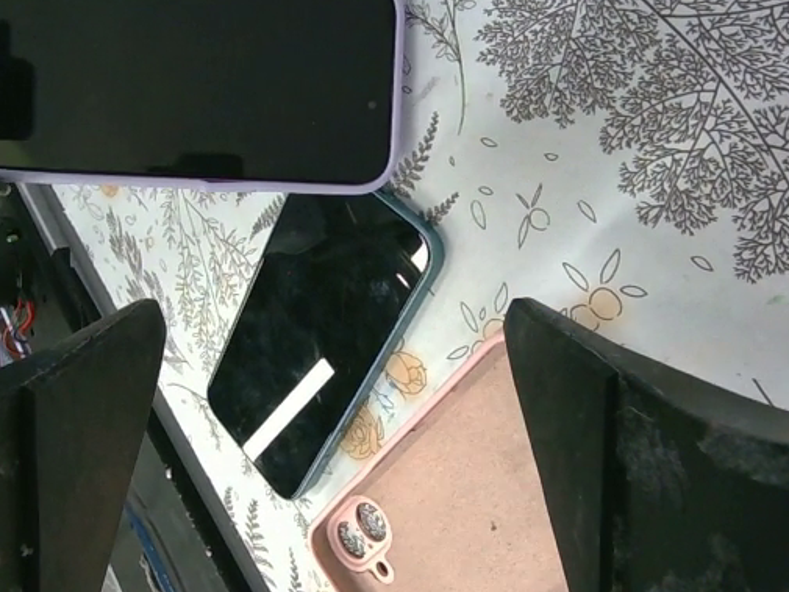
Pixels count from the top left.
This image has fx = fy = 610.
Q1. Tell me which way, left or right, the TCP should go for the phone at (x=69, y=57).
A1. left

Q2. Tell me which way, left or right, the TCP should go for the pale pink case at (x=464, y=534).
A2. right

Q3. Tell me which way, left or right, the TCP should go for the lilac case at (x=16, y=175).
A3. left

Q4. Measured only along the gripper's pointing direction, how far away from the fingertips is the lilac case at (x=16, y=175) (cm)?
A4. 5.2

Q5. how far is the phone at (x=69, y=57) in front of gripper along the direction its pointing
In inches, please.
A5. 3.1

